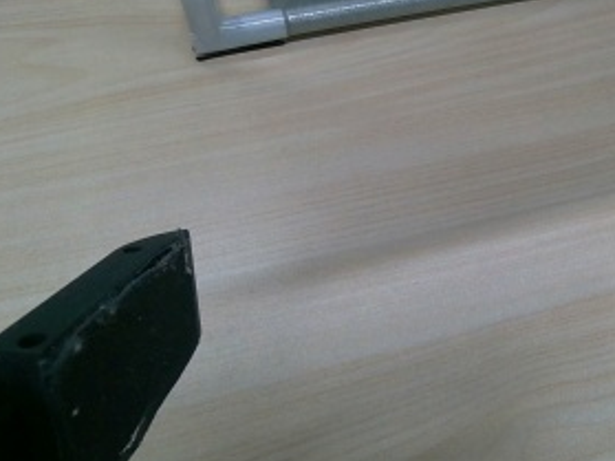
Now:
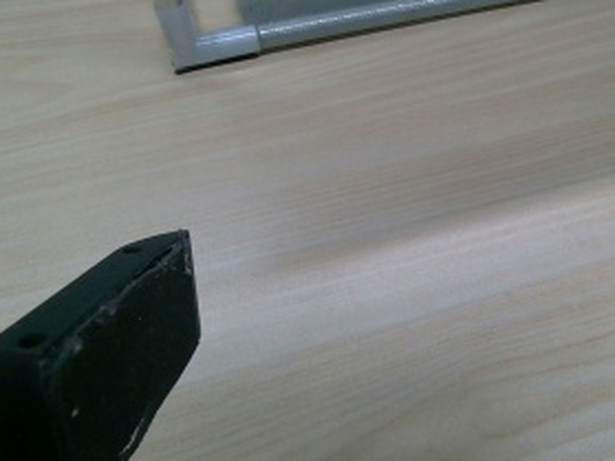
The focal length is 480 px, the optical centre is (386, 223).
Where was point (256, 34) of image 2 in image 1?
[284, 19]
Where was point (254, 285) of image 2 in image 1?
[280, 293]
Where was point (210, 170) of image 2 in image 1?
[233, 165]
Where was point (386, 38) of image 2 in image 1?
[422, 27]
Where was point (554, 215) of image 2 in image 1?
[605, 223]
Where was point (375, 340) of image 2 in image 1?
[412, 358]
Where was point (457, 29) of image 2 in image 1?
[497, 19]
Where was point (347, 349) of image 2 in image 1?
[381, 367]
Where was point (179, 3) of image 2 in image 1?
out of view
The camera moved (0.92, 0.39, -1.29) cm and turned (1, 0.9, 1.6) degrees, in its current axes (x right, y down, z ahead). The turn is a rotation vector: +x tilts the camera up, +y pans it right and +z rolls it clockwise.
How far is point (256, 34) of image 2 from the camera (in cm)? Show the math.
In image 1: (284, 19)
Lens distortion: small
With the camera's turn undone = (284, 19) rotated by (-1, -0.9, -1.6) degrees = (271, 31)
Parallax in x = 271 - 256 = 15 px
Pixels from centre = 271 - 386 = -115 px
Depth = (focal length · move right - pixels from centre · move ahead) / parallax = (480 · 0.92 - (-115) · (-1.29)) / 15 = (441.6 - 148.35) / 15 = 293.25 / 15 = 19.6 cm
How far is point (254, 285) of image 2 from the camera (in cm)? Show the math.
In image 1: (280, 293)
Lens distortion: small
With the camera's turn undone = (280, 293) rotated by (-1, -0.9, -1.6) degrees = (274, 305)
Parallax in x = 274 - 254 = 20 px
Pixels from centre = 274 - 386 = -112 px
Depth = (focal length · move right - pixels from centre · move ahead) / parallax = (480 · 0.92 - (-112) · (-1.29)) / 20 = (441.6 - 144.48) / 20 = 297.12 / 20 = 14.9 cm
